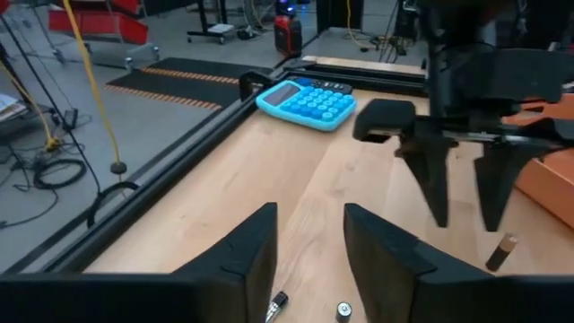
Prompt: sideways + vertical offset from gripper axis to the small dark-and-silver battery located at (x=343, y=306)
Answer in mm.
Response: right: 27mm; down: 104mm

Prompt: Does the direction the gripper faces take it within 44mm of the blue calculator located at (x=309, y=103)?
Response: yes

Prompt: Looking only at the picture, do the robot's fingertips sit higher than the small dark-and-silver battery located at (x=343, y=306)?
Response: yes

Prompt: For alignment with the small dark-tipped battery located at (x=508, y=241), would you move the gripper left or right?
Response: right

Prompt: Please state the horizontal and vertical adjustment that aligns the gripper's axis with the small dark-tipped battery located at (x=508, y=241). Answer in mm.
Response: right: 173mm; down: 87mm

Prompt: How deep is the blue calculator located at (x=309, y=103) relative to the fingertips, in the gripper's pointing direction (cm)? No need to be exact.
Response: ~40cm

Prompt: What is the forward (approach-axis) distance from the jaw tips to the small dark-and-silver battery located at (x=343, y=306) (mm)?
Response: ~57mm

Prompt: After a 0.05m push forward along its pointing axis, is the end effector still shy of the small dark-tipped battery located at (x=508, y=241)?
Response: yes

